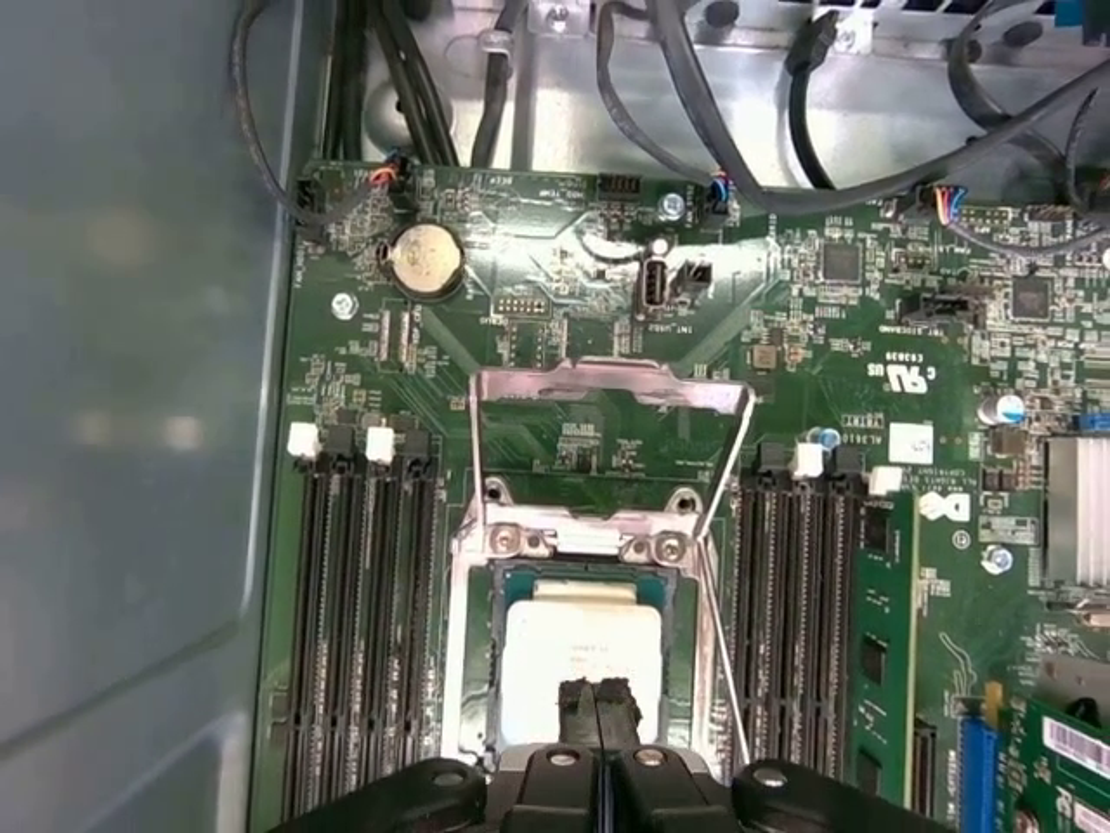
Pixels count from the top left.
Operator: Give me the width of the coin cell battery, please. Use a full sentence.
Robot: The true width of the coin cell battery is 21 millimeters.
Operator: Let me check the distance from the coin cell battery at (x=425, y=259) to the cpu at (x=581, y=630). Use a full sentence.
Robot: The coin cell battery and the cpu are 113 millimeters apart.
